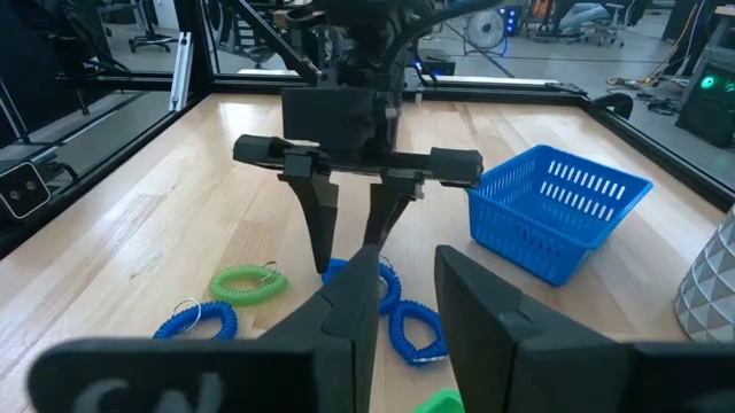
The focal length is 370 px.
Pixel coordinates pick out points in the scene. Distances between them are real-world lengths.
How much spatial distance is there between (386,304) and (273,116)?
0.474 meters

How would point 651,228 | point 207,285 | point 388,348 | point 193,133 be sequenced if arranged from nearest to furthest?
point 388,348
point 207,285
point 651,228
point 193,133

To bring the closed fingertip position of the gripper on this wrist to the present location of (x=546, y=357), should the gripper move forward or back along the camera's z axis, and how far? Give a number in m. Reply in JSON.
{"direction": "back", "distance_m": 0.056}

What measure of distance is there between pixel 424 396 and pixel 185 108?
2.137 feet

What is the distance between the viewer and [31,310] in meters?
0.277

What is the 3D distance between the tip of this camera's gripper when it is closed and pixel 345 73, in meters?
0.182

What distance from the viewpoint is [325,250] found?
0.932 feet

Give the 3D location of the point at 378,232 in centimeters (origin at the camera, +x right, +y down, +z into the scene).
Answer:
(0.9, 1.8, 26.6)

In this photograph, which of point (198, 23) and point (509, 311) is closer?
point (509, 311)

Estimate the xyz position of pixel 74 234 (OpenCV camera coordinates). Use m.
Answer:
(-0.283, 0.027, 0.358)

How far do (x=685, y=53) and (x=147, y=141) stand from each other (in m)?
4.030

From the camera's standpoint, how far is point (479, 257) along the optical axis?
34.7cm

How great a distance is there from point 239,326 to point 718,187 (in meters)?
0.531

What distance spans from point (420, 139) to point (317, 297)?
53.6 centimetres

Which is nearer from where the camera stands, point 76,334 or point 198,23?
point 76,334

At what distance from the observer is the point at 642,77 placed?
10.064ft

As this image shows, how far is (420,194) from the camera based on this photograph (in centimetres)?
27.3

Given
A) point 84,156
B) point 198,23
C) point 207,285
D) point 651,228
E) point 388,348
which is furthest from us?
point 198,23

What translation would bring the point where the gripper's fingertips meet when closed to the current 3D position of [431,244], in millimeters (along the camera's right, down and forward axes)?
(52, 18, 250)

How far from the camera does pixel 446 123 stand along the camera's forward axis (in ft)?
2.131

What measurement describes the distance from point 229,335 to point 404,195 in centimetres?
15.5

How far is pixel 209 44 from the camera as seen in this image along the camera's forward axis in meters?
0.761

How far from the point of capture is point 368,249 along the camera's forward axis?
0.102 metres

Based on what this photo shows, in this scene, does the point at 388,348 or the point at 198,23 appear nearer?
the point at 388,348

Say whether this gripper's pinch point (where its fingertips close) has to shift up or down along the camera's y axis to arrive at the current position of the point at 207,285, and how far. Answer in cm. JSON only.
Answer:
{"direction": "down", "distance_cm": 4.5}

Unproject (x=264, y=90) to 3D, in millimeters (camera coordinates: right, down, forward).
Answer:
(-209, -241, 765)

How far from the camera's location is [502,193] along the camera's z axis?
0.390m
